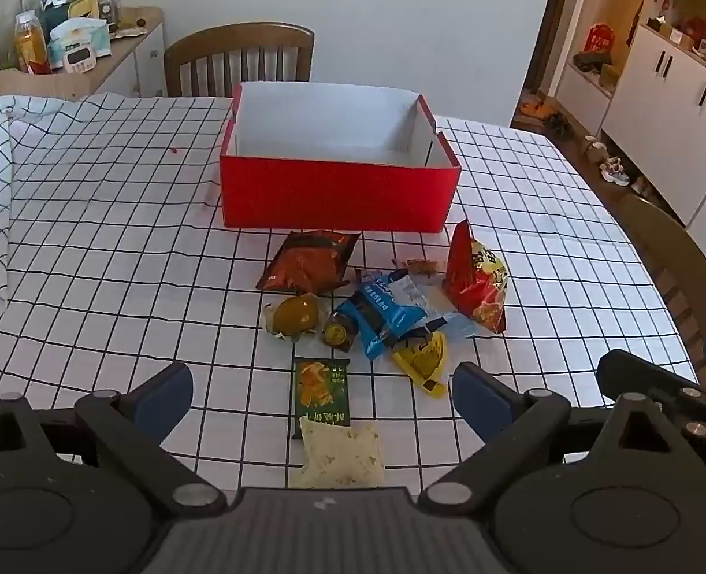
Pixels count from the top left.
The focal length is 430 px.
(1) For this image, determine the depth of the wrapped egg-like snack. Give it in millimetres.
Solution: Roughly 420 mm from the viewpoint.
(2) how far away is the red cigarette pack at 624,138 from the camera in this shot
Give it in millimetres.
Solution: This photo doesn't show any red cigarette pack.
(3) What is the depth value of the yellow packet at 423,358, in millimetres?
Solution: 404 mm from the camera.
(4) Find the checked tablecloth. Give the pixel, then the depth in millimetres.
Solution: 96,248, 464 mm
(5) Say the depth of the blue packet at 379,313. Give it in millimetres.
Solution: Around 401 mm.
